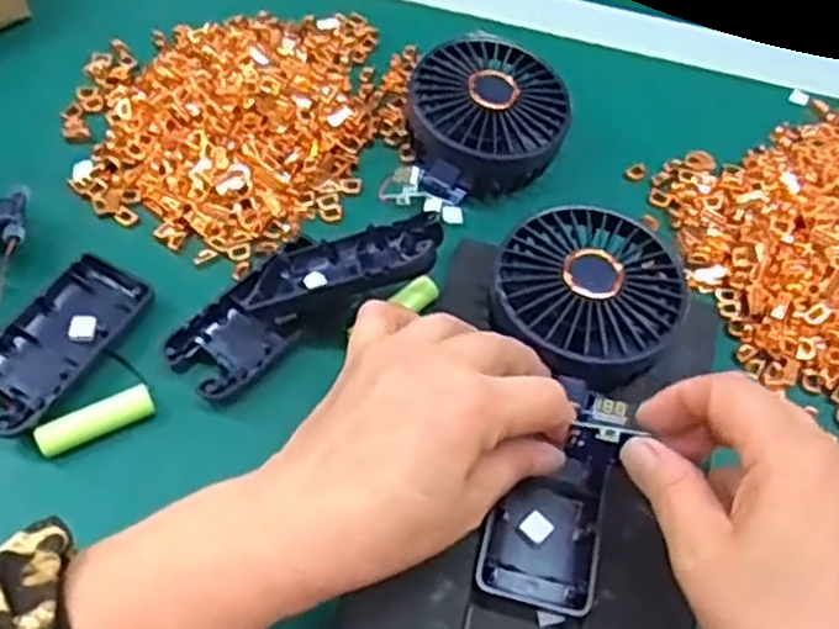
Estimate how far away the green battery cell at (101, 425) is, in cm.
36.3
